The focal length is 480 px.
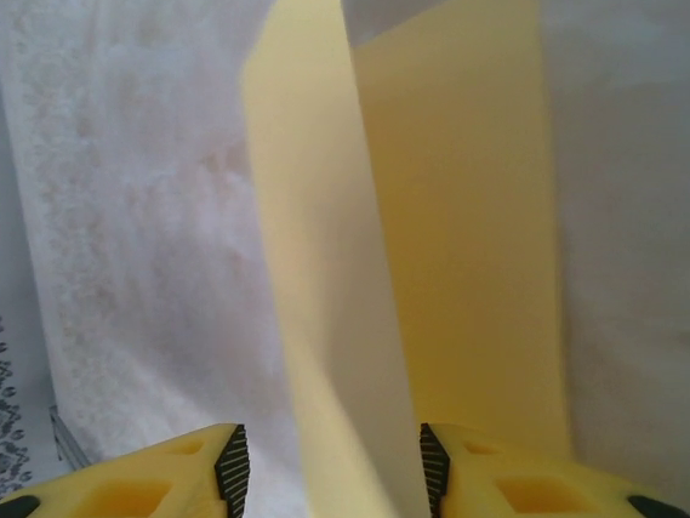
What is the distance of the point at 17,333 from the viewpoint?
570 mm

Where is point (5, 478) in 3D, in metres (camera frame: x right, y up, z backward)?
(-0.426, -0.276, -0.576)

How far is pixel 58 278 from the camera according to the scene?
431 millimetres

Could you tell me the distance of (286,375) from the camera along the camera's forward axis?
164mm

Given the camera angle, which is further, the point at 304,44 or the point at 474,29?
the point at 304,44

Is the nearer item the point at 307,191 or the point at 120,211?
the point at 307,191

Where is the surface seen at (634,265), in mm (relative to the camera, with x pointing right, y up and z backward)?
(48, -1, -79)

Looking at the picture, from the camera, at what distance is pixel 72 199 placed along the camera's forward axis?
13.69 inches

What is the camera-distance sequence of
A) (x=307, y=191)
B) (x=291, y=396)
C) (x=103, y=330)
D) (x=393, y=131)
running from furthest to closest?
(x=103, y=330), (x=291, y=396), (x=307, y=191), (x=393, y=131)

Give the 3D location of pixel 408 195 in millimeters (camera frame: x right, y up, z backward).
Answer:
(15, 15, -112)

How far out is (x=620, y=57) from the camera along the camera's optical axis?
3.00 inches

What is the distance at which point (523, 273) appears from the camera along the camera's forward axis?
0.309ft

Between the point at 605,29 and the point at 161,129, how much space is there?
181mm

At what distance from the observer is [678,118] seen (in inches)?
2.84

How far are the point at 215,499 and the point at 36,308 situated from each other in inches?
24.55

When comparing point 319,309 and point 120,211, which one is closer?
point 319,309

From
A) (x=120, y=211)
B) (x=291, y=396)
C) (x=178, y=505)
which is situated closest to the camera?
(x=178, y=505)

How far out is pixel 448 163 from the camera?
0.337 feet

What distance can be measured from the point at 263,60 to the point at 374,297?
8.0cm

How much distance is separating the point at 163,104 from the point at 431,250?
15.0cm

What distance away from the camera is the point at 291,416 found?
0.167 metres

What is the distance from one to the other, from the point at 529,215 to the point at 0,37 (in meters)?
0.557

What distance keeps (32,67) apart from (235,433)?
0.416m
